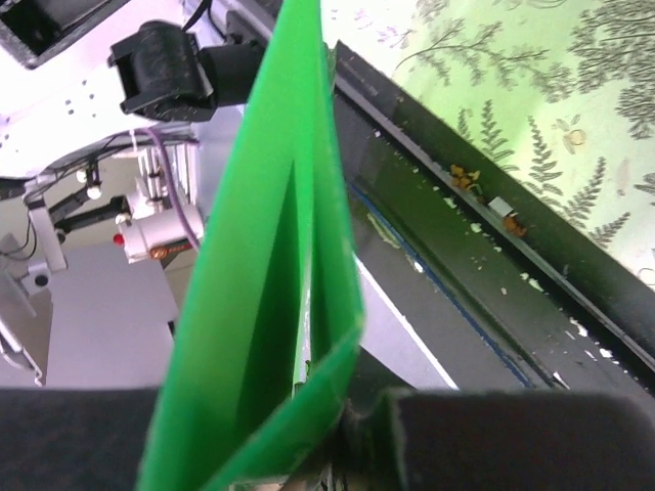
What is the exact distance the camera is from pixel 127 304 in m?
2.417

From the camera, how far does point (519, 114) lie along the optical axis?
24.4 cm

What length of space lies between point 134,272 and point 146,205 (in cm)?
135.3

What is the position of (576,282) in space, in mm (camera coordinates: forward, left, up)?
(260, -143, -22)

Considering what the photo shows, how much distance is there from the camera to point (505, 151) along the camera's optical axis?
0.259m

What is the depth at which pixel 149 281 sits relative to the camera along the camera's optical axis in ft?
8.433

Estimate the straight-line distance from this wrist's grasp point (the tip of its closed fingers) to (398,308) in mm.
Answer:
249

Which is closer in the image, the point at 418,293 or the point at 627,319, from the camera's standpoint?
the point at 627,319

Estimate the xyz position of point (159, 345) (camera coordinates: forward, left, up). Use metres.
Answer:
(2.307, 0.900, -0.533)

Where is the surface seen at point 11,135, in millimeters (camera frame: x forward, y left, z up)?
(443, 330, 115)

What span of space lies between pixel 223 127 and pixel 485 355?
516mm

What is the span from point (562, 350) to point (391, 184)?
167 mm

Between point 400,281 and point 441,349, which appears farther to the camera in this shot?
point 400,281

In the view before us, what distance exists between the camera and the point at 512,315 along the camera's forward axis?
0.929 ft

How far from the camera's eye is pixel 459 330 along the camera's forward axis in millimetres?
326

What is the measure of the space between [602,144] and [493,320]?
13.0 cm

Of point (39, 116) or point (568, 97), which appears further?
point (39, 116)

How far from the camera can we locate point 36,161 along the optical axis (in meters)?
0.460

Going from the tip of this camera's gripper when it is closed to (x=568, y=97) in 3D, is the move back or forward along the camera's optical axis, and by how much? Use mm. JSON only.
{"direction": "forward", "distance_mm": 71}

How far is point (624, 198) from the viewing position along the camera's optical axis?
210 mm

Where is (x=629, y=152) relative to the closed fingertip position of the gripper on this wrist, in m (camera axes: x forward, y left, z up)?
(0.055, -0.144, 0.061)

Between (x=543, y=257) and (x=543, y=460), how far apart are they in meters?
0.270

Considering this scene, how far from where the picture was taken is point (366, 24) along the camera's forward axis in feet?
1.084

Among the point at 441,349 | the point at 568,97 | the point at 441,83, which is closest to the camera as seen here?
the point at 568,97

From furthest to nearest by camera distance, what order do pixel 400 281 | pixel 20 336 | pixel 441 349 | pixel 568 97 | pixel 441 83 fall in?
pixel 20 336, pixel 400 281, pixel 441 349, pixel 441 83, pixel 568 97

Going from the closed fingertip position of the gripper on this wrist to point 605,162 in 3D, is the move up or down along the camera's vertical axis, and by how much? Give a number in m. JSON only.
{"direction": "up", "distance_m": 0.059}

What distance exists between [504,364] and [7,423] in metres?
0.307
